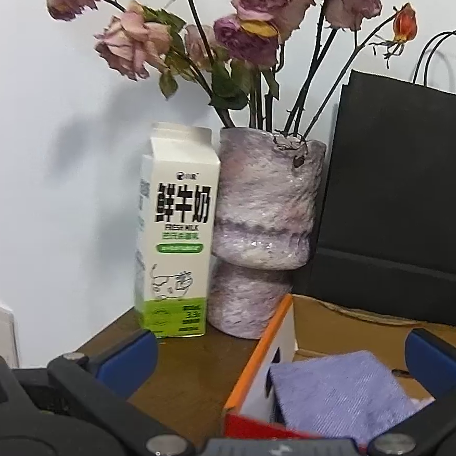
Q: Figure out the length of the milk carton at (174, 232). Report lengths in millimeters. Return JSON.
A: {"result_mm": 236}
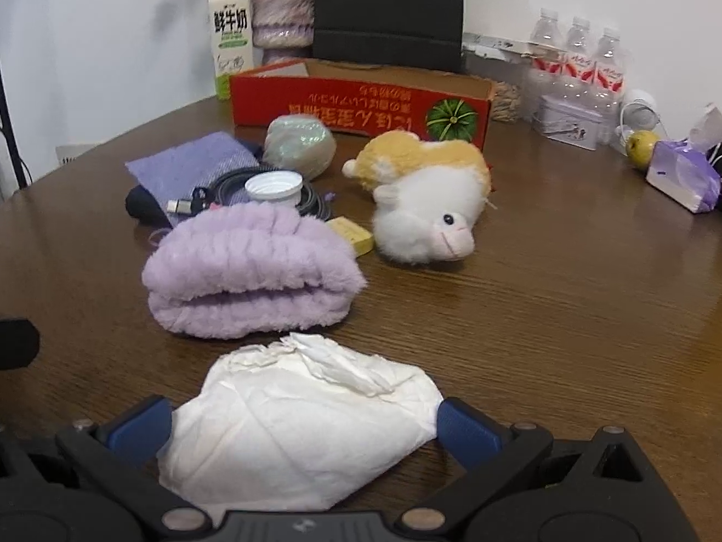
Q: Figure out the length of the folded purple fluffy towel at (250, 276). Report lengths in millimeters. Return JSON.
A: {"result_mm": 100}
